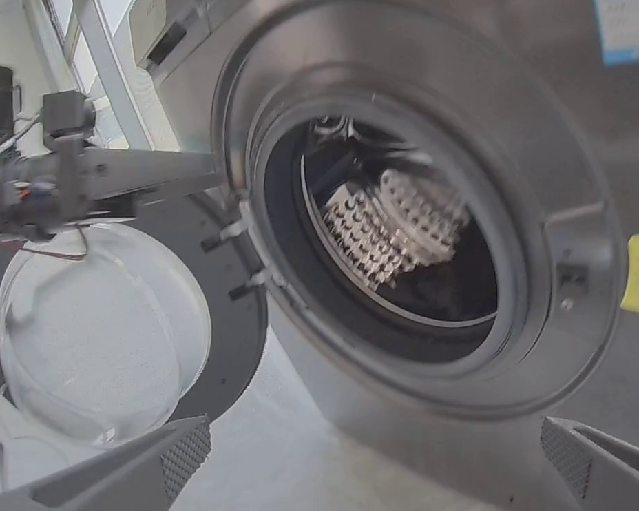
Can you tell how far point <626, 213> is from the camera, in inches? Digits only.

6.0

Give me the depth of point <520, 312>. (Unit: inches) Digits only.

9.6

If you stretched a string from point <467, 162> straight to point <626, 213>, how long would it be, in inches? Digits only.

4.0

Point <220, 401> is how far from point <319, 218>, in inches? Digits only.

12.5

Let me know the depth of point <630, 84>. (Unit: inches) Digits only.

4.7

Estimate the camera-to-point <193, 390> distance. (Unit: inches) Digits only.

19.5

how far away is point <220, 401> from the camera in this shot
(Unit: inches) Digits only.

20.8

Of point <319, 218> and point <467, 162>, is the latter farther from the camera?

No.

